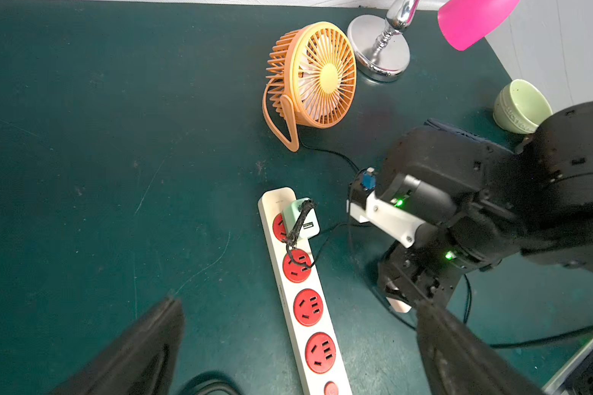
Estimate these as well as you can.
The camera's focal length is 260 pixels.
- What vertical correction in the tool frame aligns the tool tip with the desk fan? Answer in cm.
- Up by 3.8 centimetres.
- Can you tell me the distance from the gripper's fingers to the pale green charger? Answer in cm.
- Around 18.1 centimetres.
- How far do I need to slide sideways to line up with the desk fan? Answer in cm.
- Right by 1.7 centimetres.
- The desk fan — how far ahead of the fingertips along the approach axis? Answer in cm.
- Around 28.4 centimetres.
